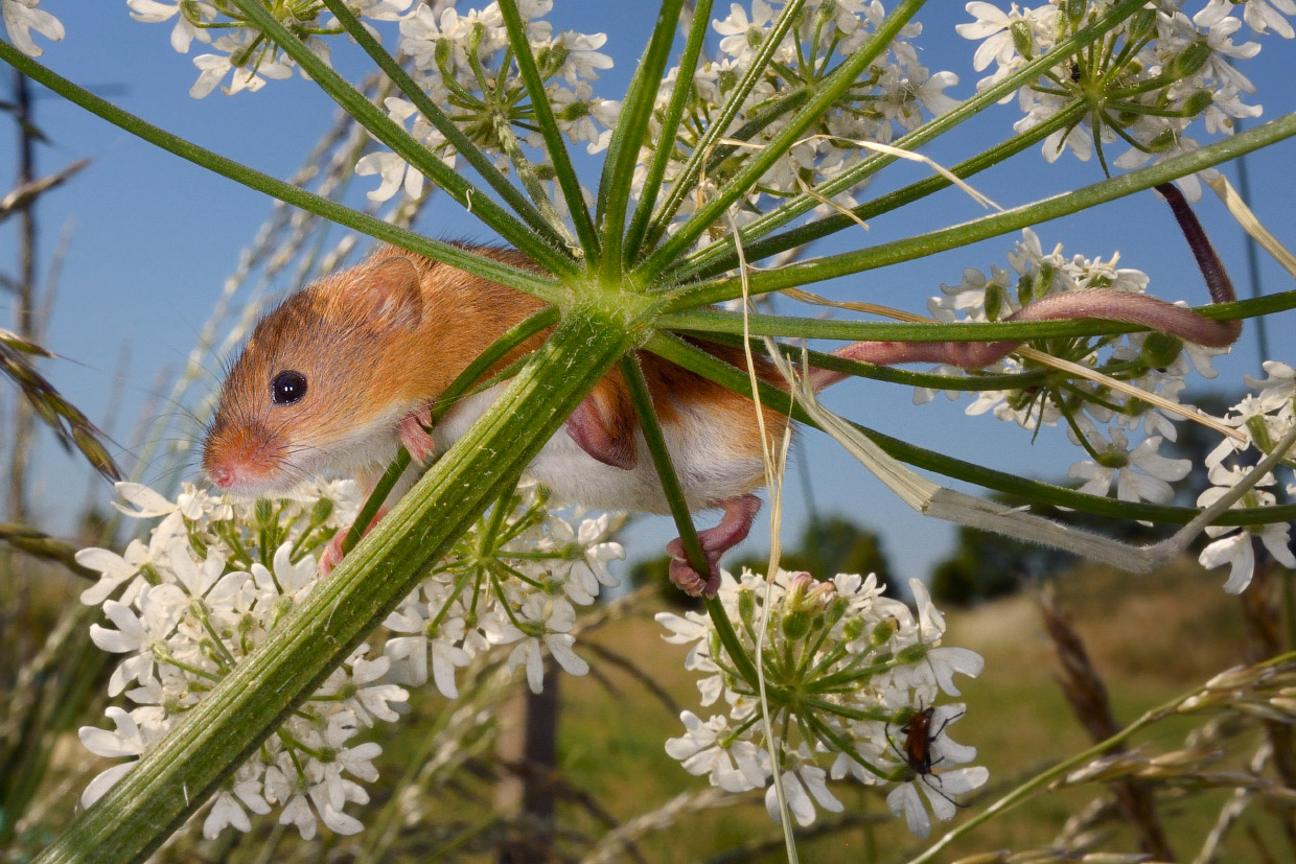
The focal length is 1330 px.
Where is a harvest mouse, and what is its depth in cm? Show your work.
Position in the image: (599, 458)
Edges: (217, 411), (1236, 333)
Span in pixels = √((1236 − 217)² + (411 − 333)²) = 1022 px
Actual span ≈ 10.3 cm
Distance from the camera = focal length × actual span ÷ span in pixels = 1330 × 10.3 ÷ 1022 = 13.4 cm
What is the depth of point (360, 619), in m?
0.095
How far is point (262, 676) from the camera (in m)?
0.093
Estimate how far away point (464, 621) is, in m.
0.137
